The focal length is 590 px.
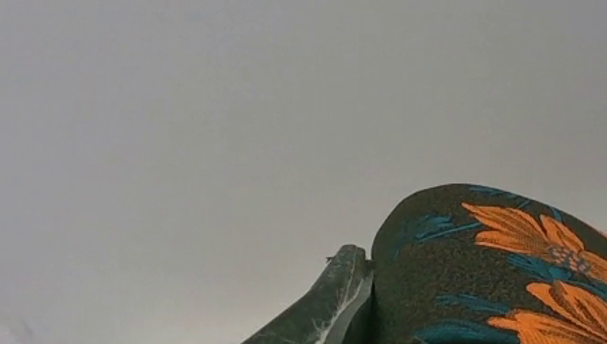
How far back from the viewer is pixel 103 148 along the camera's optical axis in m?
0.75

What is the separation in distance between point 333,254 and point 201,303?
0.745ft

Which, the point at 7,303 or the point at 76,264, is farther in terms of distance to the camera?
the point at 7,303

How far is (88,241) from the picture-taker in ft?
2.77

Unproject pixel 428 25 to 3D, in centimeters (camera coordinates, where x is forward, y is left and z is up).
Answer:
(58.6, -12.7, 14.8)

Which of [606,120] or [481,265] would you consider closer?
[481,265]

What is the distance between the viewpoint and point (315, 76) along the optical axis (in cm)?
64.2

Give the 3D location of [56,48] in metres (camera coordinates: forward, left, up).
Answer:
(0.675, 0.261, 0.132)

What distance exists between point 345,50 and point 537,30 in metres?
0.20

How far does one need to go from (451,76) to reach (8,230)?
631 mm

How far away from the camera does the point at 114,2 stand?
63.2 centimetres

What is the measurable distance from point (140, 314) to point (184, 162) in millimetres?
305

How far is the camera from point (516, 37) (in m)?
0.58

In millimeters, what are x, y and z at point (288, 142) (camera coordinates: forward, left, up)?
(697, 15, 35)

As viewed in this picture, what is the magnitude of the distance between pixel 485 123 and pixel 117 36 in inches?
15.93

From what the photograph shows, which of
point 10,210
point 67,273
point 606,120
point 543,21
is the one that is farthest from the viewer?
point 67,273

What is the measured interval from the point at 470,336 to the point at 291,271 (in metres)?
0.74

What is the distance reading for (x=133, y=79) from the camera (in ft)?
2.24

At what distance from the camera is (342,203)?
735 mm

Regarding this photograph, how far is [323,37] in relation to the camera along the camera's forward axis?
0.61 m

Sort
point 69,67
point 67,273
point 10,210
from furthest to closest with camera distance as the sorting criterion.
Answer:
point 67,273 > point 10,210 > point 69,67

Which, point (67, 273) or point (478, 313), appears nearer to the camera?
point (478, 313)

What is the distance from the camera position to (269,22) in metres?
0.62
